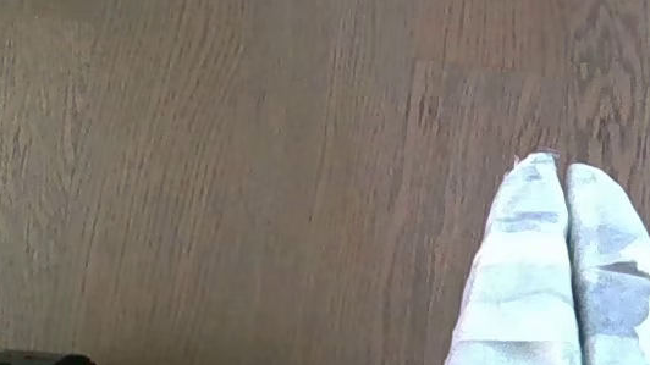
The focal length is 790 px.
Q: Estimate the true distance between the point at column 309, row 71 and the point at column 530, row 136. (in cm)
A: 20 centimeters
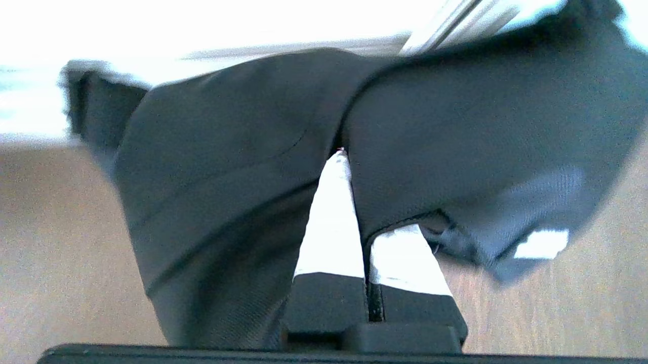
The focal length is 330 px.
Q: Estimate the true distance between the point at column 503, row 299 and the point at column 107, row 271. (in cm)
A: 72 centimeters
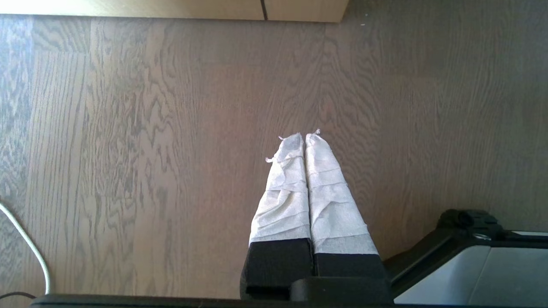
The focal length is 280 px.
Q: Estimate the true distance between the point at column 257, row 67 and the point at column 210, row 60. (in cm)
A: 10 centimeters
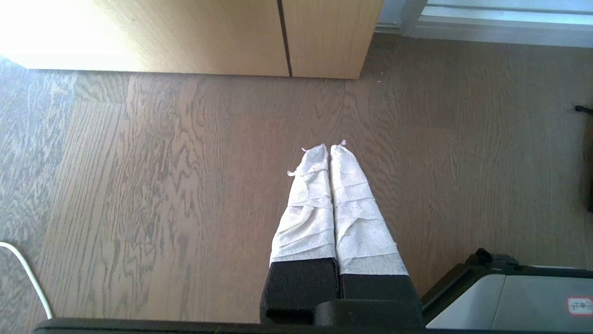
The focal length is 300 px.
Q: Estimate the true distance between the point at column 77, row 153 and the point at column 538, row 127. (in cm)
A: 104 centimeters
